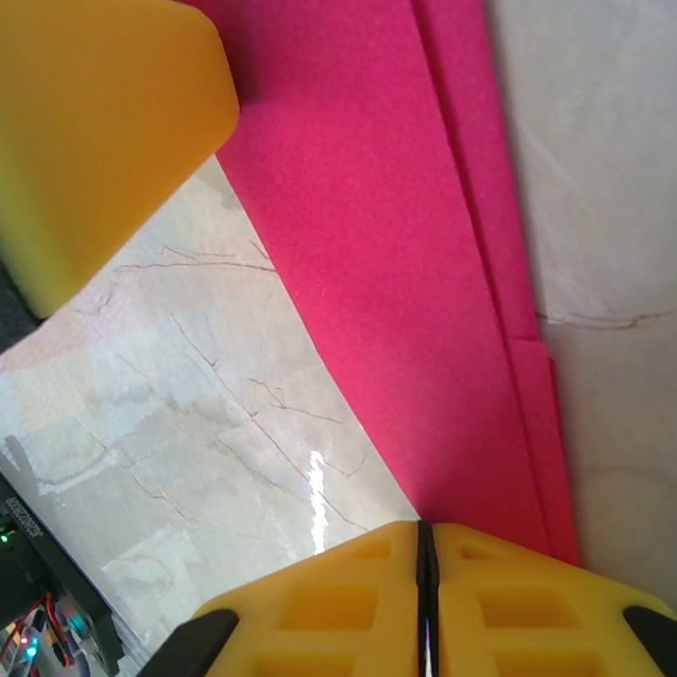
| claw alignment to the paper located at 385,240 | 0.6 centimetres to the left and 5.2 centimetres up. |
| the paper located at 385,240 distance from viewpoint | 7.4 centimetres. |
